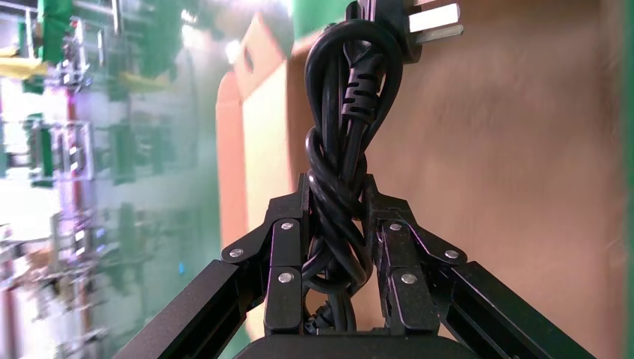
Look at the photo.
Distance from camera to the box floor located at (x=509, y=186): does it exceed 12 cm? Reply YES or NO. YES
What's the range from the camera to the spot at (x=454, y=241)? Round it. 21 cm
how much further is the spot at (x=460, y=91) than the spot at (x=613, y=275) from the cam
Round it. 5 cm
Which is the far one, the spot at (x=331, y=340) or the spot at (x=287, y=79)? the spot at (x=287, y=79)
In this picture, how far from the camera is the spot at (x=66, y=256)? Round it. 442 cm
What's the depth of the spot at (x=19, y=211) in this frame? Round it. 440 cm
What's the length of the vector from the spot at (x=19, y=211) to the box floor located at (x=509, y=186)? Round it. 595 cm
